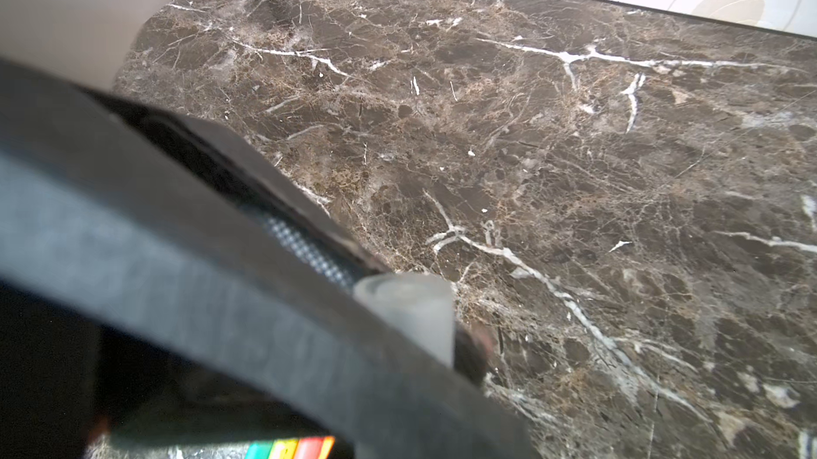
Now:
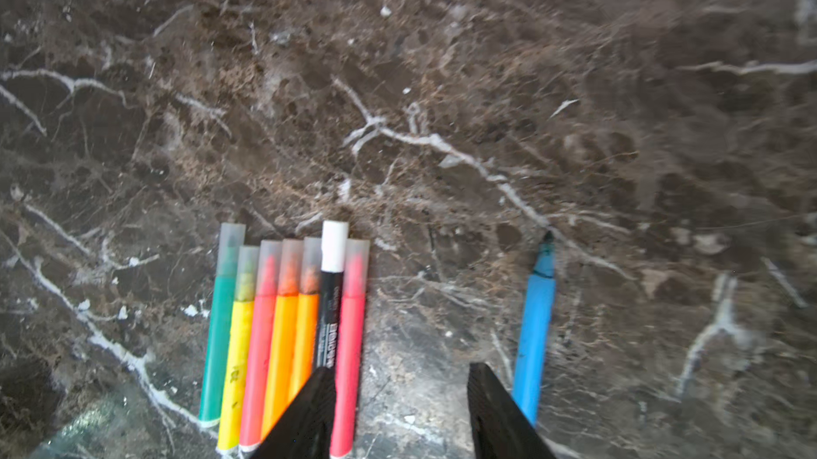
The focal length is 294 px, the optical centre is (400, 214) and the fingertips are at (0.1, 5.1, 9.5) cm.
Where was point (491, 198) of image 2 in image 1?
[558, 312]
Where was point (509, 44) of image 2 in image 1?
[570, 191]
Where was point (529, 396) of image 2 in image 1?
out of view
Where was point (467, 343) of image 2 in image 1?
out of view
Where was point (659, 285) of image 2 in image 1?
[738, 433]
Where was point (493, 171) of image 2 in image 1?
[559, 288]
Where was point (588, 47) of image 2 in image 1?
[635, 204]
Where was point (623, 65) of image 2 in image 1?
[666, 222]
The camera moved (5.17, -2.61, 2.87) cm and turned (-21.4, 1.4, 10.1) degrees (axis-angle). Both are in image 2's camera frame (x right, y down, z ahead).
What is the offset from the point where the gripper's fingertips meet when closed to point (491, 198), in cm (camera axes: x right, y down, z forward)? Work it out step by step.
In image 1: (558, 312)
Lens distortion: small
Without the rotation = (558, 312) rotated by (21.4, -1.4, -10.1) degrees = (548, 172)
Parallax in x = 548 - 491 = 57 px
Pixels from centre = 548 - 400 = 148 px
Depth = (focal length × move right - pixels from centre × move ahead) / parallax = (294 × 5.17 - 148 × 2.87) / 57 = (1519.98 - 424.76) / 57 = 1095.22 / 57 = 19.2 cm
Right of the camera = (x - centre x) × depth / focal length = (491 - 400) × 19.2 / 294 = 5.9 cm
Down from the camera = (y - centre y) × depth / focal length = (198 - 214) × 19.2 / 294 = -1.0 cm
Offset = (right, down, depth) - fingertips = (5.9, -1.0, 19.2) - (0.1, 5.1, 9.5) = (5.8, -6.1, 9.7) cm
Would closing now pinch that exact spot? no
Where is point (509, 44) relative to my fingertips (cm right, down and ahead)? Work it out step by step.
In image 1: (570, 191)
Lens distortion: small
Without the rotation = (570, 191) rotated by (21.4, -1.4, -10.1) degrees = (564, 39)
Parallax in x = 564 - 509 = 55 px
Pixels from centre = 564 - 400 = 164 px
Depth = (focal length × move right - pixels from centre × move ahead) / parallax = (294 × 5.17 - 164 × 2.87) / 55 = (1519.98 - 470.68) / 55 = 1049.3 / 55 = 19.1 cm
Right of the camera ≈ 7.1 cm
Down from the camera ≈ -10.3 cm
Offset = (right, down, depth) - fingertips = (7.1, -10.3, 19.1) - (0.1, 5.1, 9.5) = (7.0, -15.4, 9.6) cm
Would closing now pinch that exact spot? no
